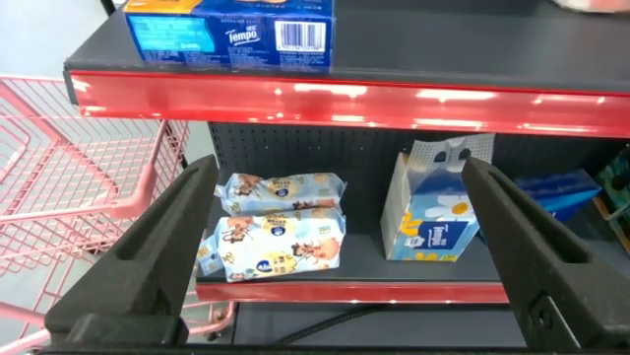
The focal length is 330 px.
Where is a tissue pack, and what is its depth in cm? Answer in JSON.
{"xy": [223, 34], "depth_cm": 25.5}
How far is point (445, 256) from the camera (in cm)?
61.5
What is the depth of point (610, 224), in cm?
71.8
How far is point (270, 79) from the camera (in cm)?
27.7
